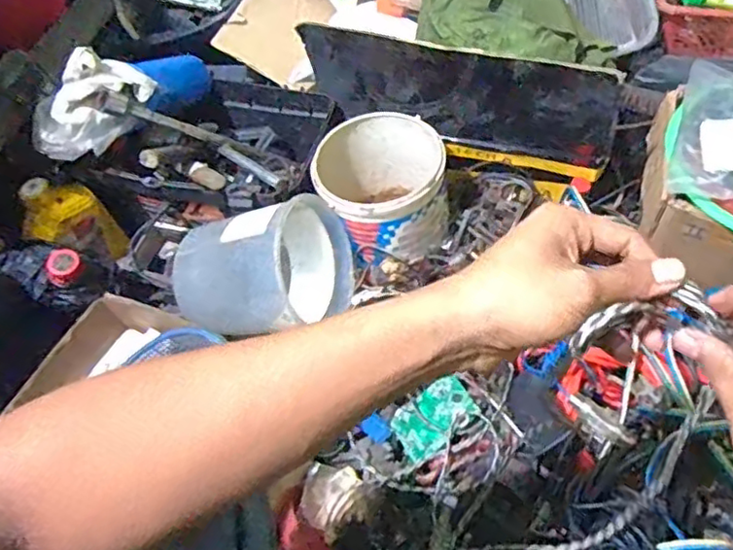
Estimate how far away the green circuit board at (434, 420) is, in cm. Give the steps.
Edges: (399, 444), (469, 393)
Actual size ≈ 10.8 cm
Apparent size = √((469 − 399)² + (444 − 393)²) = 87 px
Focal length ≈ 630 px
Depth = focal length × actual size / apparent size = 630 × 10.8 / 87 = 78.2 cm
